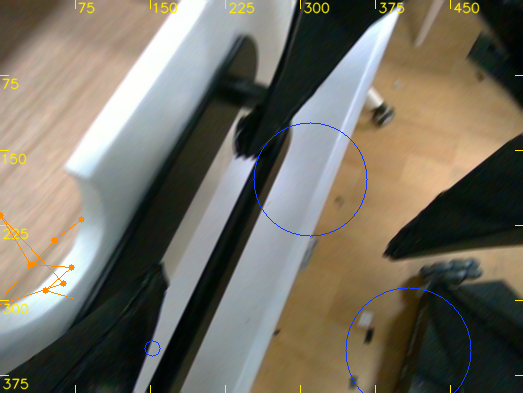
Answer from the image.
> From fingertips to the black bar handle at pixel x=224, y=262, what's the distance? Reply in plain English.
Approximately 2.1 cm.
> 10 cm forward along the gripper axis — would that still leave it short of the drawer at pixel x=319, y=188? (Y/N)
Y
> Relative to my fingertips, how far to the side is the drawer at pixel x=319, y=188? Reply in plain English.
Roughly 4.1 cm right.
